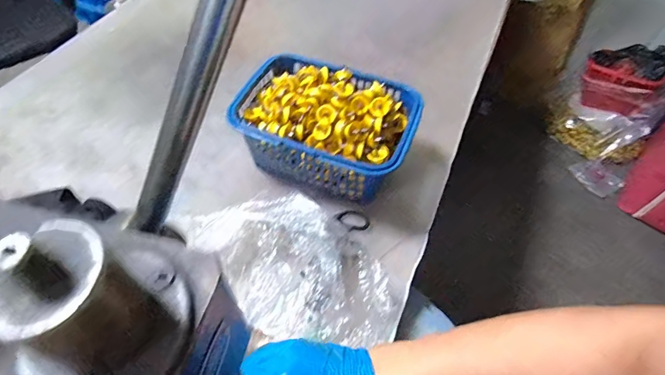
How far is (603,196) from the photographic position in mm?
1363

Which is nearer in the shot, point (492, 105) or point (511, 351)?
point (511, 351)

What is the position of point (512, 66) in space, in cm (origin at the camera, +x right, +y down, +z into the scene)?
(64.9, -43.9, 149.7)

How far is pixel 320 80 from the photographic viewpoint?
594mm

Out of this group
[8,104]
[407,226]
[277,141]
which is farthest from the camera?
[8,104]

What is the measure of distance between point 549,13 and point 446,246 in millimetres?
822

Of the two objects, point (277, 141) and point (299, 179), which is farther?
point (299, 179)

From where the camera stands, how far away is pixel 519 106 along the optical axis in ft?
5.18

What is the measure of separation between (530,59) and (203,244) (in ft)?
4.58

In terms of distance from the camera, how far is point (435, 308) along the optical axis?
592mm

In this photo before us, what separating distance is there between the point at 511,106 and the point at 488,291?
0.71 metres

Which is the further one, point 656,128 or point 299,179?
point 656,128

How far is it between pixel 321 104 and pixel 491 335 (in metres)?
0.34

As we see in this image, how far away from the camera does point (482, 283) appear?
1397 millimetres

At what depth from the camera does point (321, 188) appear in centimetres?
58.6

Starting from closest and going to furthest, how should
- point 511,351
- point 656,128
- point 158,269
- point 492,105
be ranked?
point 158,269 → point 511,351 → point 656,128 → point 492,105

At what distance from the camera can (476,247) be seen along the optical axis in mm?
1418

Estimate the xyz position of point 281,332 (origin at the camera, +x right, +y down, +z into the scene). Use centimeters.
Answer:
(-6.2, 17.4, 49.0)

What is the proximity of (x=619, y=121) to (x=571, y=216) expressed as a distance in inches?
14.46

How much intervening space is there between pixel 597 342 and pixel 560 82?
1383 millimetres

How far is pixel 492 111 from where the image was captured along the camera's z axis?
1643mm

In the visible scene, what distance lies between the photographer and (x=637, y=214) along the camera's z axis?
4.246 ft

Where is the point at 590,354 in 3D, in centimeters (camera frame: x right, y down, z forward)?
(19.1, 12.4, 31.5)
